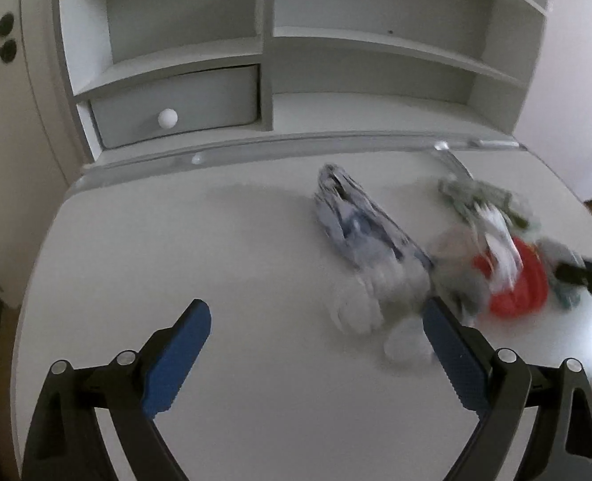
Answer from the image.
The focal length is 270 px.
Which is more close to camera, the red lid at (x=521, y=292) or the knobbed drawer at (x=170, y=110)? red lid
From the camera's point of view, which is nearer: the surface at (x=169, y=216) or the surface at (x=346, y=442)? surface at (x=346, y=442)
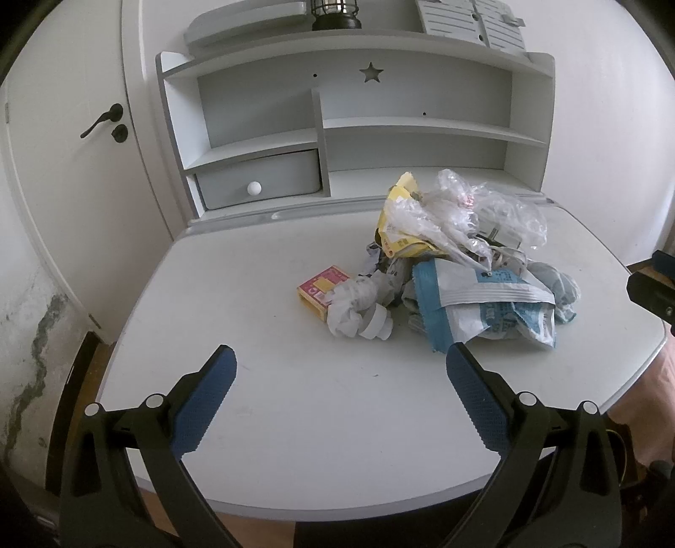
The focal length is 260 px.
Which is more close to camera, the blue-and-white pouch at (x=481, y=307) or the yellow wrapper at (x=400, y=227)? blue-and-white pouch
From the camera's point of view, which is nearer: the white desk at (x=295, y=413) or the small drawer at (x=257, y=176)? white desk
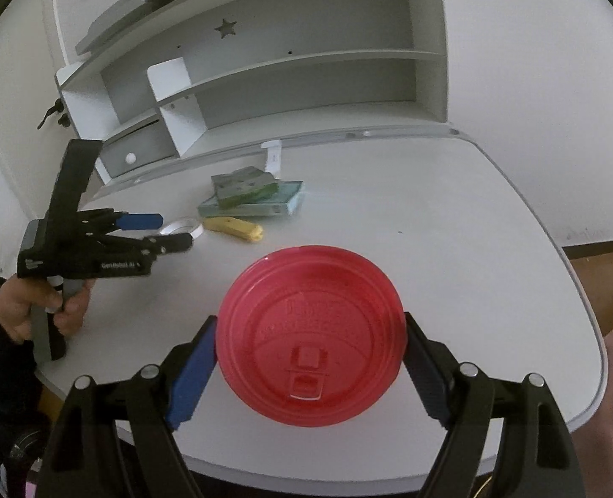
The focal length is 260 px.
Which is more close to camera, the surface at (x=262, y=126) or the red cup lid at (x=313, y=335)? red cup lid at (x=313, y=335)
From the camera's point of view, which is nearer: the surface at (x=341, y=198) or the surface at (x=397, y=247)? surface at (x=397, y=247)
